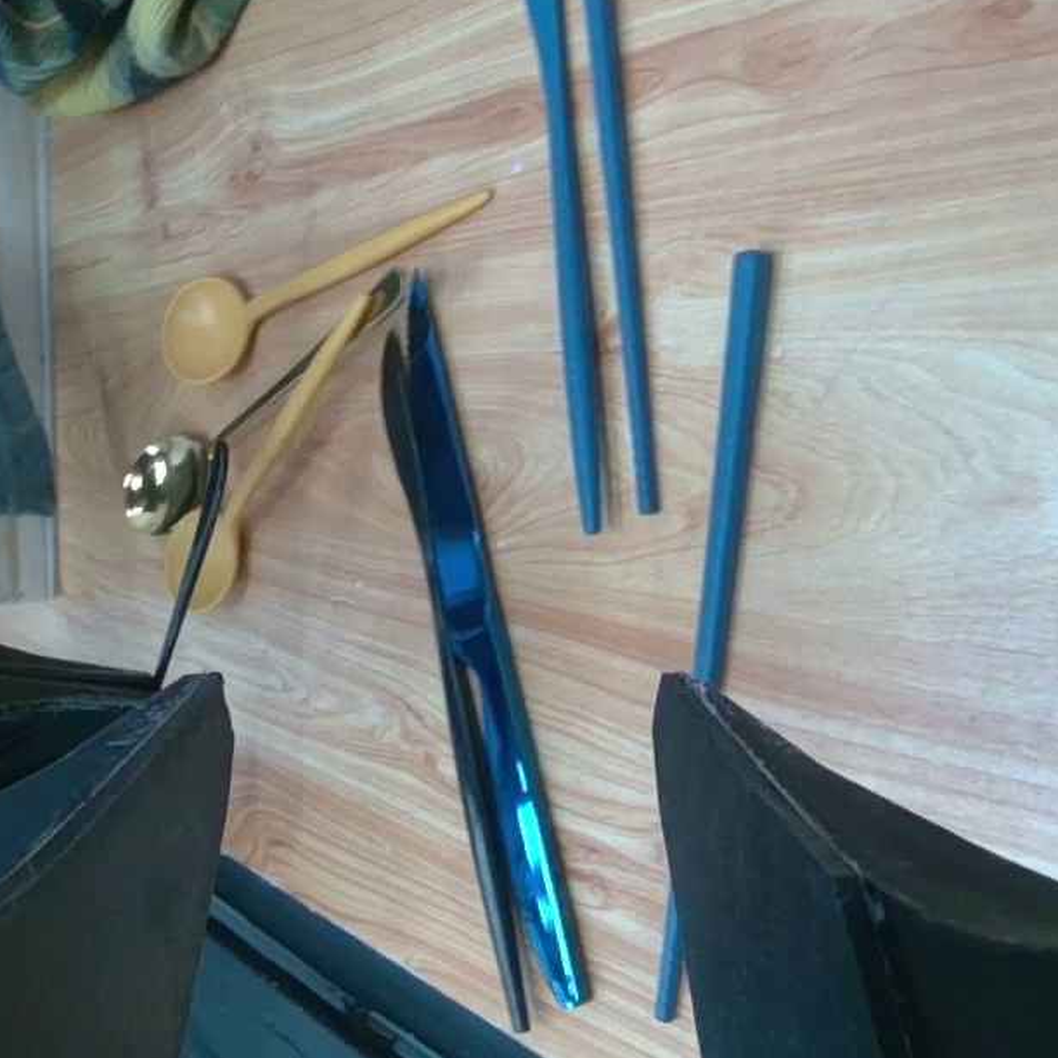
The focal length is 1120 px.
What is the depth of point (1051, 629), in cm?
20.6
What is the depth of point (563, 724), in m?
0.307
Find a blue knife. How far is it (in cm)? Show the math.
Position in the image: (466, 605)
Opposite edges: (407, 342), (562, 1006)
Apparent size = √((562 − 407)² + (1006 − 342)²) = 682 px
True size ≈ 19.9 cm
Distance = focal length × true size ÷ apparent size = 1120 × 19.9 ÷ 682 = 32.7 cm
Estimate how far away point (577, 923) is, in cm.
30.7
